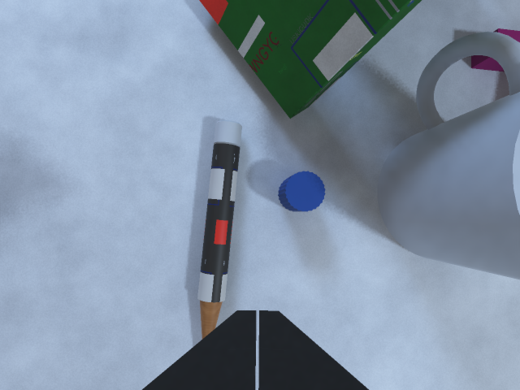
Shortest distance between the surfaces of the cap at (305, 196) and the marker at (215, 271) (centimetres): 2.8
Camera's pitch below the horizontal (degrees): 84
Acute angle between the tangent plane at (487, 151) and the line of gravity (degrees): 0
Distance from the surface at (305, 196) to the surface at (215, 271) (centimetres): 7.1
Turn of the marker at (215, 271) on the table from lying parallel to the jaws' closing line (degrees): 85
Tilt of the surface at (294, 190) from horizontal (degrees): 0
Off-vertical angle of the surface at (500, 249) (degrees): 0
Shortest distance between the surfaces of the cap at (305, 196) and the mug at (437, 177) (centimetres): 4.5
